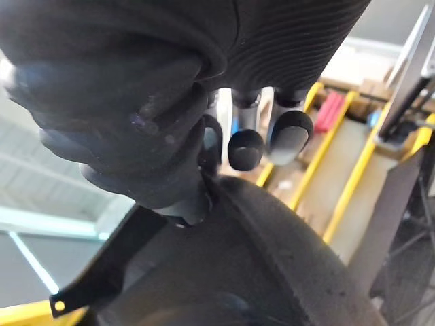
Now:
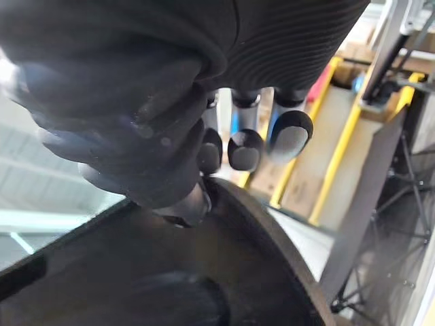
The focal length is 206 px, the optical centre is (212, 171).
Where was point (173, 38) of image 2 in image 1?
on the gripper
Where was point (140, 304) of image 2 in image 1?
out of view
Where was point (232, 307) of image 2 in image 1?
out of view
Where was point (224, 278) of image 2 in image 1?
out of view
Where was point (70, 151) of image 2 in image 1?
on the gripper
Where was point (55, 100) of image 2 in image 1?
on the gripper
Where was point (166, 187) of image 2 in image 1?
on the gripper
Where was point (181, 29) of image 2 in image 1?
on the gripper
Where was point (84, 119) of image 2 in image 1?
on the gripper
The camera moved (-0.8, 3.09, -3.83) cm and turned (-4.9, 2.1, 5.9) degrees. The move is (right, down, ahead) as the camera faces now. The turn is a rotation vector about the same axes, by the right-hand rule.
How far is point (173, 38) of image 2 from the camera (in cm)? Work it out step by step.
Match in image 1: it moves with the camera, so can't triangulate
Estimated depth ~ 5.2 cm
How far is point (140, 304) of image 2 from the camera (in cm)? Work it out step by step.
Match in image 1: out of view, so can't triangulate
Estimated depth ~ 14.5 cm
